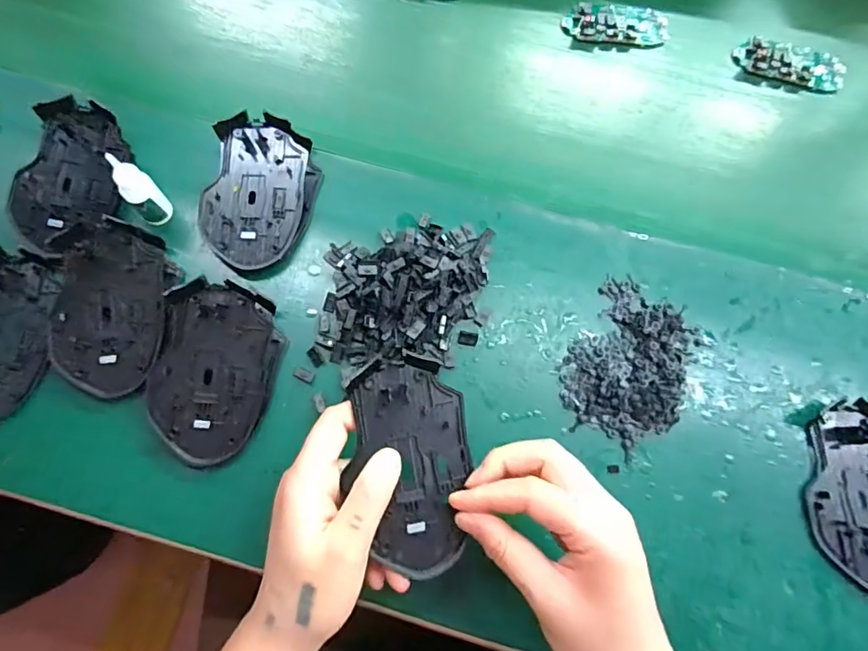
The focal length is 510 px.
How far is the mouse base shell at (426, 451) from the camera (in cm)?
28.9
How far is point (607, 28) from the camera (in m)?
0.484
